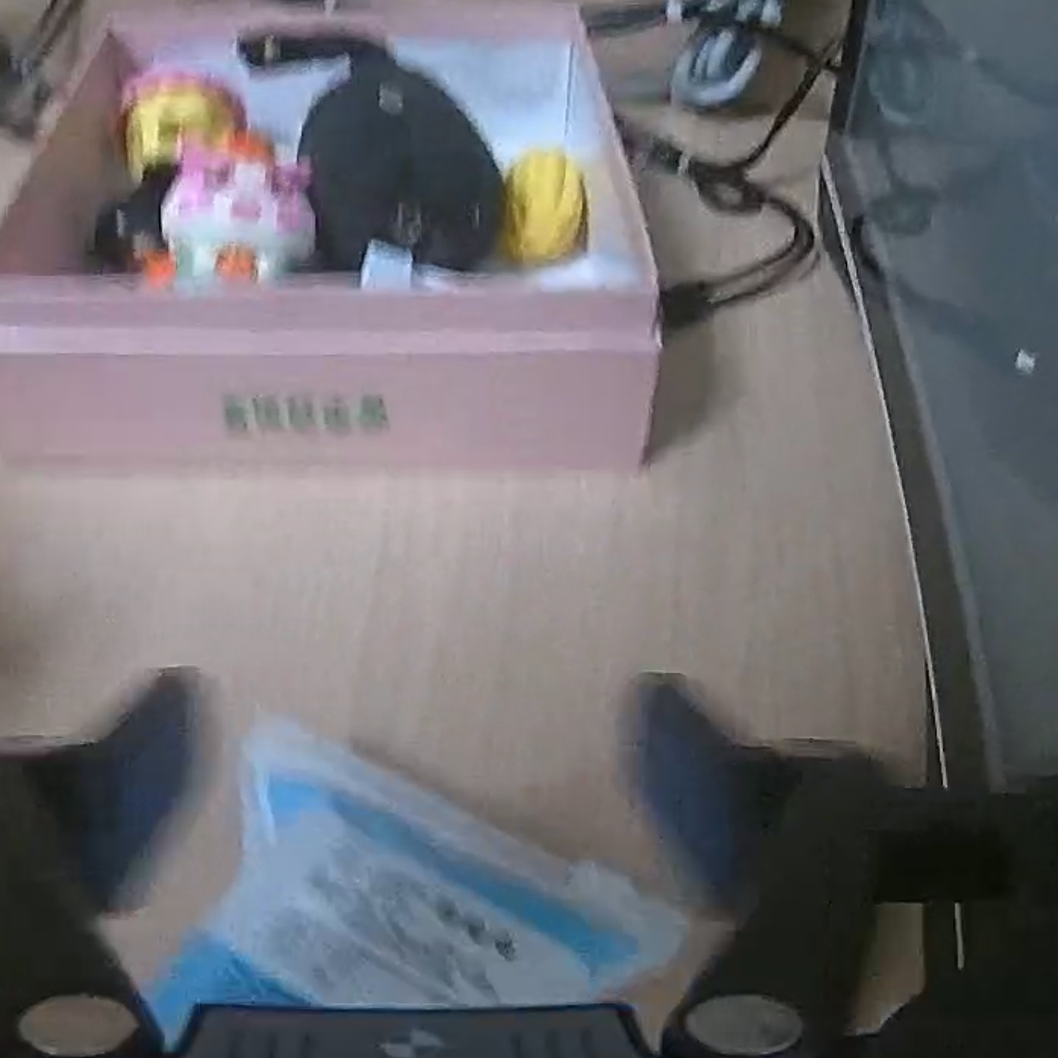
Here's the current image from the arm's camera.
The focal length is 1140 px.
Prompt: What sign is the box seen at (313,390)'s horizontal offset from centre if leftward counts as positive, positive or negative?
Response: positive

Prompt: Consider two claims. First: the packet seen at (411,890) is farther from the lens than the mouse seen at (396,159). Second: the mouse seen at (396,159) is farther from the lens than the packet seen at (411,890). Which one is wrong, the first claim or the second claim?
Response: the first claim

